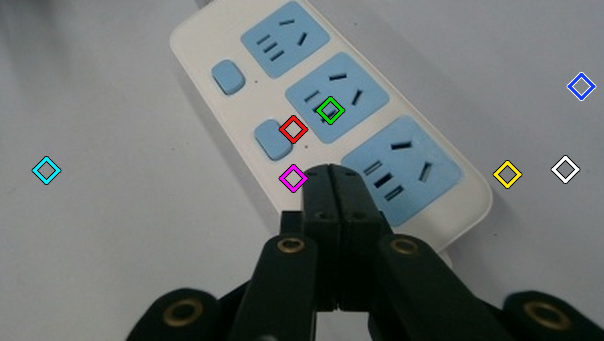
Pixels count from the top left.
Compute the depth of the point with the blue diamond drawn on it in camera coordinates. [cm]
15.3 centimeters.

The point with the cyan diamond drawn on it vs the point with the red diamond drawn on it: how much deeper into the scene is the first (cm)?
5.8 centimeters.

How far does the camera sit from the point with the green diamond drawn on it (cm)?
14.2 centimeters.

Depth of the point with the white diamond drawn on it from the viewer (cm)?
14.4 centimeters.

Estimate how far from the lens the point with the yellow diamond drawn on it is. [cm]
14.8 centimeters.

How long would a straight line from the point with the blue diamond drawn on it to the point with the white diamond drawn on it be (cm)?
4.2 centimeters.

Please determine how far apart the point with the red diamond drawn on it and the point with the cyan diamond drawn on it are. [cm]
16.6 centimeters.

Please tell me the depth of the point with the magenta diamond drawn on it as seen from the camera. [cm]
13.6 centimeters.

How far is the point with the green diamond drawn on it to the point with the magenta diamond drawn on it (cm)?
3.3 centimeters.

